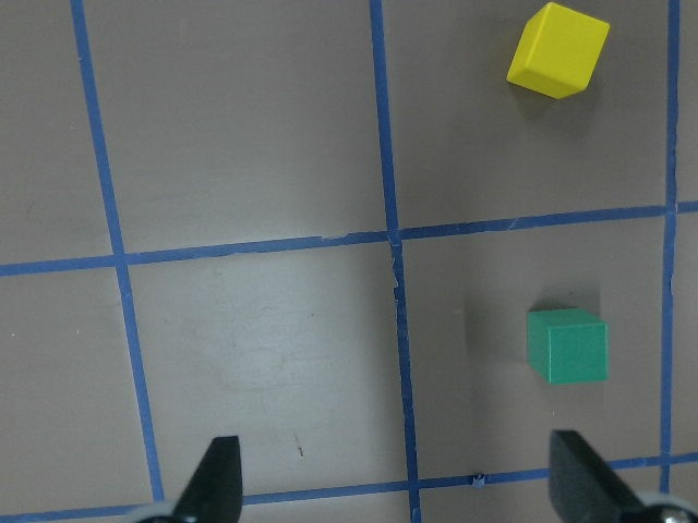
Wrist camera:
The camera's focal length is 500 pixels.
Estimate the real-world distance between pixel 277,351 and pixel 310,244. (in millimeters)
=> 102 millimeters
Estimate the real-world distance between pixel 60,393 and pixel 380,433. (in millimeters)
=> 296 millimeters
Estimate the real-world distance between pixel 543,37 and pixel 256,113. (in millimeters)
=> 231 millimeters
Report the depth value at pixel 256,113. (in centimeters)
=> 42.3 centimeters
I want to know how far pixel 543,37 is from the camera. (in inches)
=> 14.7 inches
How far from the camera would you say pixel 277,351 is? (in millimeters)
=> 457 millimeters
